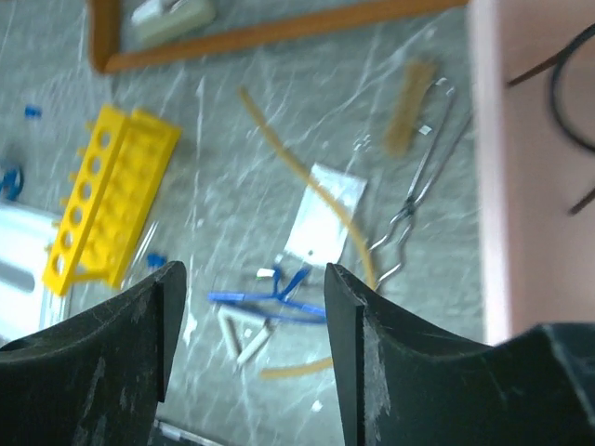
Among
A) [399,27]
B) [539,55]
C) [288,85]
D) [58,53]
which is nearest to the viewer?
[539,55]

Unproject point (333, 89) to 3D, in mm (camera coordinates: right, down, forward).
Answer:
(36, -138, 420)

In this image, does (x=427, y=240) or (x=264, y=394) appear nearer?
(x=427, y=240)

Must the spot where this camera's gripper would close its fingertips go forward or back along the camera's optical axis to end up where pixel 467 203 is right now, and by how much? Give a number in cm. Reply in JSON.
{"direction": "forward", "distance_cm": 22.3}

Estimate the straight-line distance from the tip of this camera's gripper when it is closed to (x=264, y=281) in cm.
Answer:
30.6

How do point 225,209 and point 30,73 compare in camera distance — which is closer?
point 225,209

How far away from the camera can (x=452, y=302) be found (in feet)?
1.23

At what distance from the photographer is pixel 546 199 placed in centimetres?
34.7

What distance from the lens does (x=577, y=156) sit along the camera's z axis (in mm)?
339

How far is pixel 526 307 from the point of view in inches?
13.80

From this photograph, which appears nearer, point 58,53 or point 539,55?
point 539,55

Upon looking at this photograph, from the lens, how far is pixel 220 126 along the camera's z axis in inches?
18.64

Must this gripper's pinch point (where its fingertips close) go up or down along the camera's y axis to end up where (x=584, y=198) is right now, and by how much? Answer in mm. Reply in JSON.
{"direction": "up", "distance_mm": 38}

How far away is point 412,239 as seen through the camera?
38.9cm

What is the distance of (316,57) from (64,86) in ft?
1.32

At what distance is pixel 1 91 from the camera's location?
643 millimetres

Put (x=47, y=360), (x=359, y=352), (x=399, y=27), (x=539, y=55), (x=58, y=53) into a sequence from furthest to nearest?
1. (x=58, y=53)
2. (x=399, y=27)
3. (x=539, y=55)
4. (x=359, y=352)
5. (x=47, y=360)

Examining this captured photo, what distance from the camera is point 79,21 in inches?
22.45

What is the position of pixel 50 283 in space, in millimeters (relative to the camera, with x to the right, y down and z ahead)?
(-291, 72, 455)

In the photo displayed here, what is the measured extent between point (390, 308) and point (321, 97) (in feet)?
1.18

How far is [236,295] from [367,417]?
38.5cm

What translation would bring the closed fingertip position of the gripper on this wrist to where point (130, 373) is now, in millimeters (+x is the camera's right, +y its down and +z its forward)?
(-23, 18, -56)

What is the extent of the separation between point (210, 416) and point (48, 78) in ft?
1.80

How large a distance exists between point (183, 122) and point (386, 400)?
477 mm

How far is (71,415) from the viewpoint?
0.209ft

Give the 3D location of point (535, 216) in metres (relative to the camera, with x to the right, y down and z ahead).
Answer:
(0.198, -0.006, 0.349)

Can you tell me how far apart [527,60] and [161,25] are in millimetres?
378
